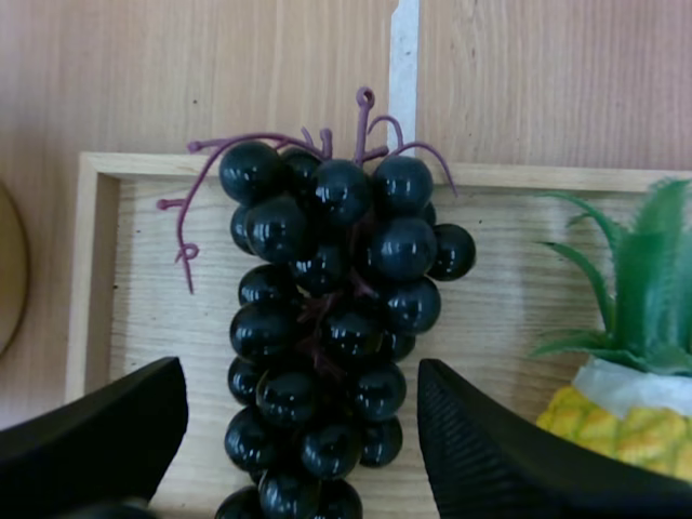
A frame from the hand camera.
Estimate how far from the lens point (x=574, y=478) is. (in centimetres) 5.5 centimetres
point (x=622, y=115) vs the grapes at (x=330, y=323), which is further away point (x=622, y=115)
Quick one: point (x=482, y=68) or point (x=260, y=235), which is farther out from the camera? point (x=482, y=68)
